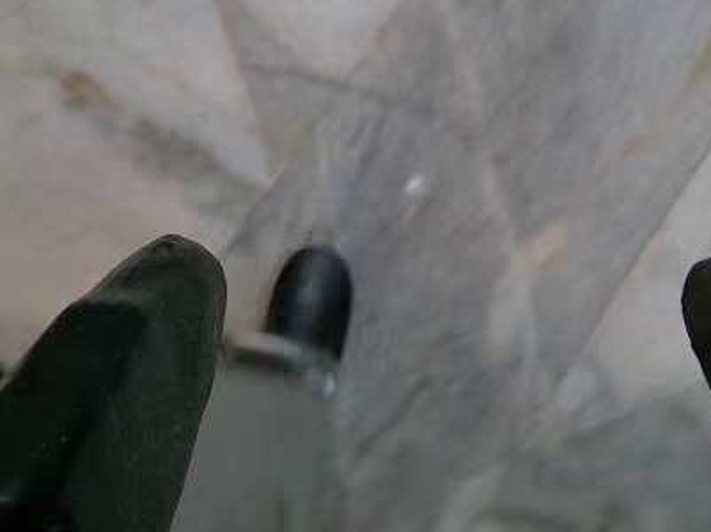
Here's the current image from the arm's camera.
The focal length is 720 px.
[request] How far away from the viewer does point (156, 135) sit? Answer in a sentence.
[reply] The z-distance from the camera to point (156, 135) is 643 millimeters.
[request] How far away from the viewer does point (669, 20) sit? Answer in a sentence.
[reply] The z-distance from the camera to point (669, 20) is 647 millimeters.
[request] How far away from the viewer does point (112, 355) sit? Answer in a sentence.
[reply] The z-distance from the camera to point (112, 355) is 69 millimeters.
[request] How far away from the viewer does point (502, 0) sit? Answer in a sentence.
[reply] The z-distance from the camera to point (502, 0) is 646 millimeters.
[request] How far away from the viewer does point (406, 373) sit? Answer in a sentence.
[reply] The z-distance from the camera to point (406, 373) is 641 millimeters.
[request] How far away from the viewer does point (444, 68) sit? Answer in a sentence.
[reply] The z-distance from the camera to point (444, 68) is 644 millimeters.
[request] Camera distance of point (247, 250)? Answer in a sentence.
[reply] In camera coordinates, point (247, 250) has a depth of 641 millimeters.
